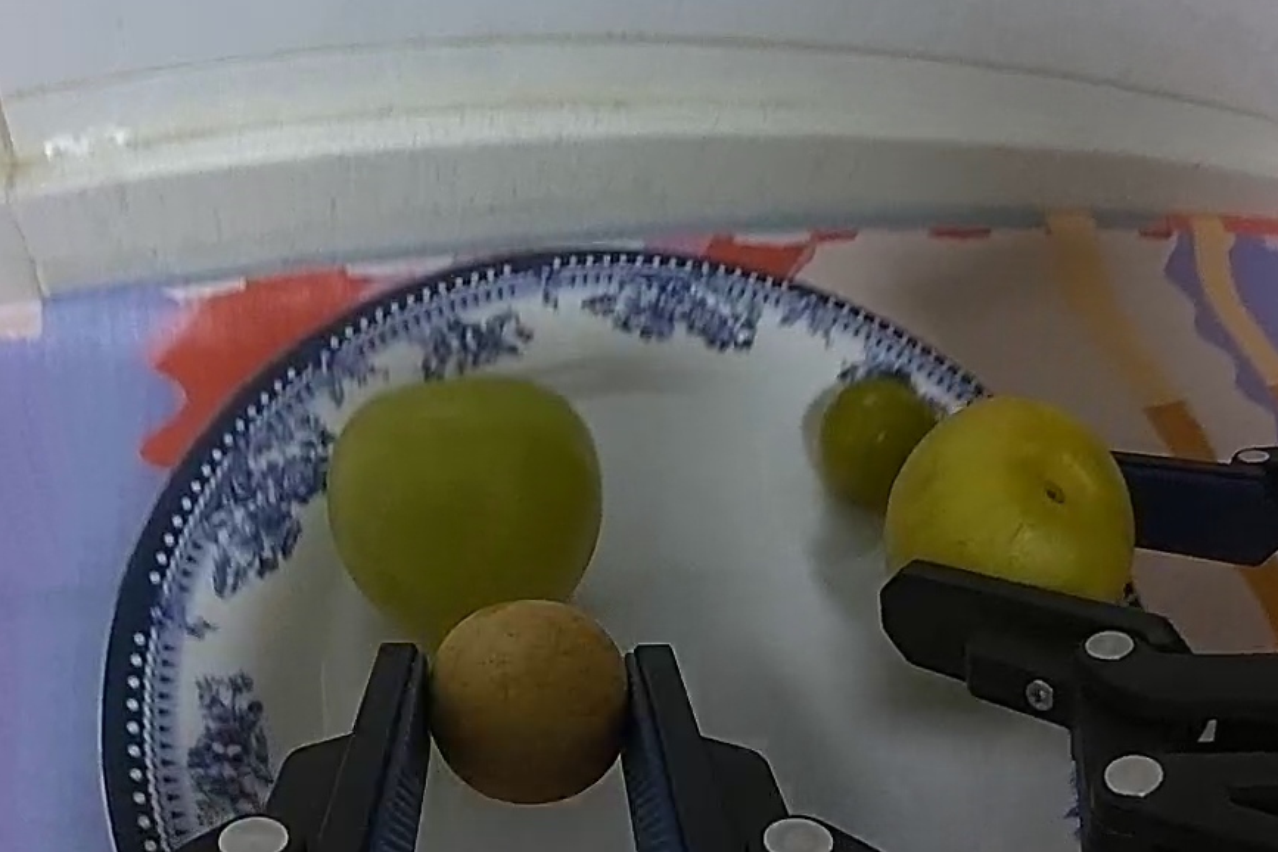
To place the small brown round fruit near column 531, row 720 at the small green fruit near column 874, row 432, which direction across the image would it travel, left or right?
right
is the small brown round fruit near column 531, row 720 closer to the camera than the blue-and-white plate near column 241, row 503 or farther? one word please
closer
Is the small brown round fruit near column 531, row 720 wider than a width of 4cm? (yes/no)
no
